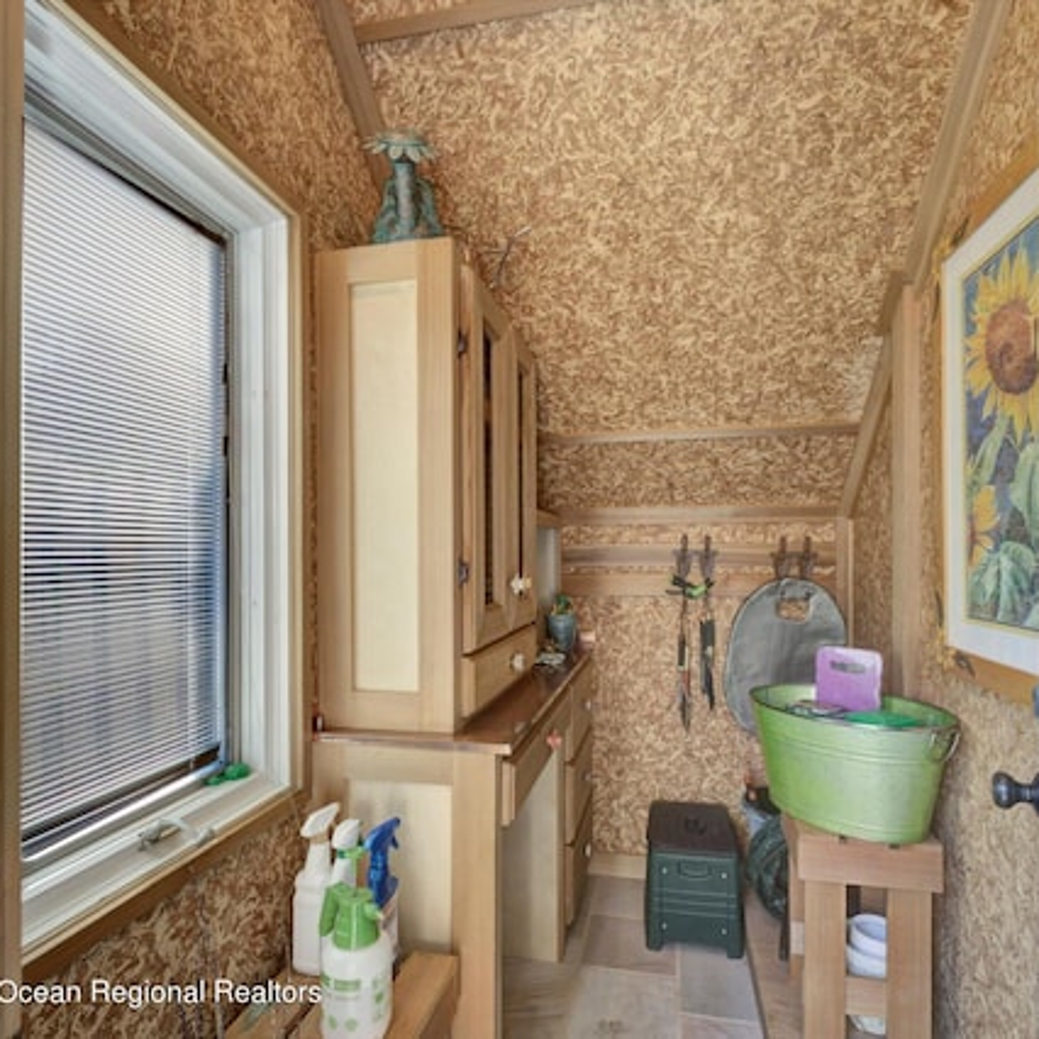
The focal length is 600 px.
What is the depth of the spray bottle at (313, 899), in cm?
109.9
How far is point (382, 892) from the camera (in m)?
1.107
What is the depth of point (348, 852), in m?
1.036
